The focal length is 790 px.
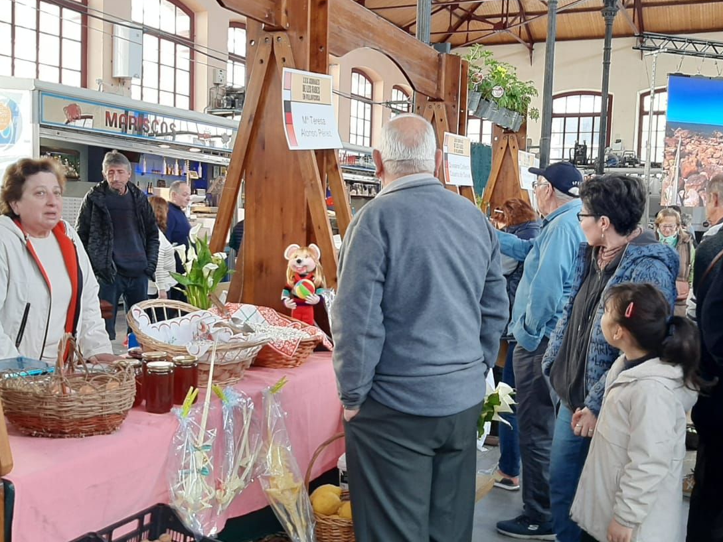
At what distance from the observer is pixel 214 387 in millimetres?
2425

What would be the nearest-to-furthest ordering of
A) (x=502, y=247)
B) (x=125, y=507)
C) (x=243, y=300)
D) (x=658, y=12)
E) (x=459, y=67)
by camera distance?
(x=125, y=507)
(x=243, y=300)
(x=502, y=247)
(x=459, y=67)
(x=658, y=12)

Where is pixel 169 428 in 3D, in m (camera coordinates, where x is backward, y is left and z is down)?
(-2.25, 0.55, 0.45)

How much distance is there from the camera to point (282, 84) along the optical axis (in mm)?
3349

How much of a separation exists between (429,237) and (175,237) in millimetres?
4625

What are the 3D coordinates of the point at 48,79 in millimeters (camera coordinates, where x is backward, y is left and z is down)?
(-11595, 4639, -2837)

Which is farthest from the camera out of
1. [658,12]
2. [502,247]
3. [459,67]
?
[658,12]

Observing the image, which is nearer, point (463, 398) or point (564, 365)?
point (463, 398)

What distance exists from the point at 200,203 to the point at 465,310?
9982mm

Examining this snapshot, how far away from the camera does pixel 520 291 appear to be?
12.0 ft

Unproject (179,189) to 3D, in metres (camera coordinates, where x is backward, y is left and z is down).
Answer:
(-6.65, 1.54, -0.69)

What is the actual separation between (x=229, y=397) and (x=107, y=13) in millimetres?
10598

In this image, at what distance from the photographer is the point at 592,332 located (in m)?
2.68

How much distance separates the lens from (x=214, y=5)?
14.2 metres

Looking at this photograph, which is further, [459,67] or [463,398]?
[459,67]

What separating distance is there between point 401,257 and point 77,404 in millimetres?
922

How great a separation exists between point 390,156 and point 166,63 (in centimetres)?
1256

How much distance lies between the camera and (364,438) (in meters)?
2.23

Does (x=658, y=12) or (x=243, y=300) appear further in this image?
(x=658, y=12)

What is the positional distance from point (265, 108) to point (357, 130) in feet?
56.1

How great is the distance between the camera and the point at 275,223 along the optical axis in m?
3.52

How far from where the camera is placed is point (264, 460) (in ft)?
8.27

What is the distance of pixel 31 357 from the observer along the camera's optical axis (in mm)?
2586
